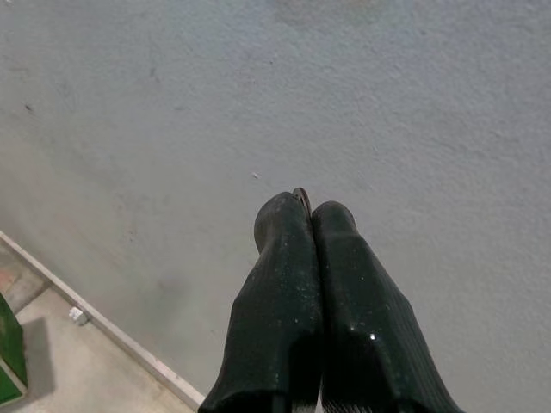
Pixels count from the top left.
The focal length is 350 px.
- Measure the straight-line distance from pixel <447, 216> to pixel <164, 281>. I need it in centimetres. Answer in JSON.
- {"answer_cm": 39.2}
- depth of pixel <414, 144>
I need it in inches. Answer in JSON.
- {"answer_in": 7.3}
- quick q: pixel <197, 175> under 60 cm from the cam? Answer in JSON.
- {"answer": true}
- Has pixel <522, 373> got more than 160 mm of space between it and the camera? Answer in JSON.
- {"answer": true}
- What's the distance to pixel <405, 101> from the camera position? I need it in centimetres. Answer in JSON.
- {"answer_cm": 17.8}
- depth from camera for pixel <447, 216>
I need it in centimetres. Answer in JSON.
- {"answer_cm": 19.7}
